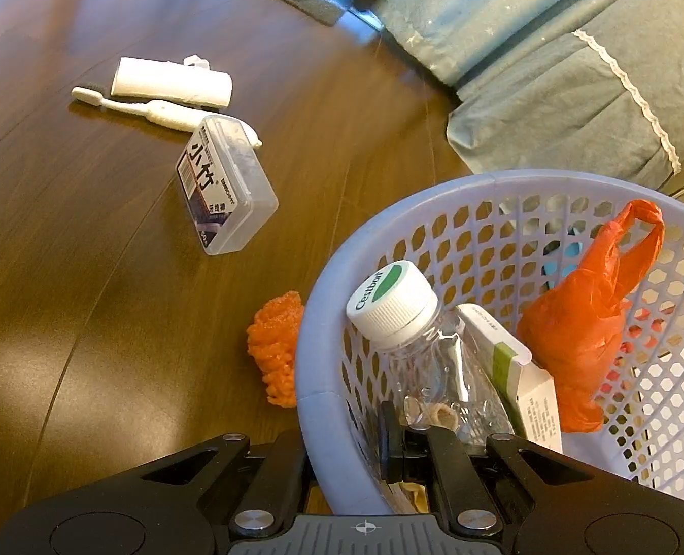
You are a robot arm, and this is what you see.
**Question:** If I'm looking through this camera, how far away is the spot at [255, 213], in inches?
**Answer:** Looks like 10.0 inches.

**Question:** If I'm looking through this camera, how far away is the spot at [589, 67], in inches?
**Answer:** Looks like 21.7 inches.

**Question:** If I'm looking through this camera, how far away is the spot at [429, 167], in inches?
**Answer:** Looks like 24.1 inches.

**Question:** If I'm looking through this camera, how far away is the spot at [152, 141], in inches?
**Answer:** Looks like 11.6 inches.

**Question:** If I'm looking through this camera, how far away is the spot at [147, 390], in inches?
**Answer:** Looks like 8.1 inches.

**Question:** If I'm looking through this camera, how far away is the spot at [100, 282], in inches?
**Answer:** Looks like 8.5 inches.

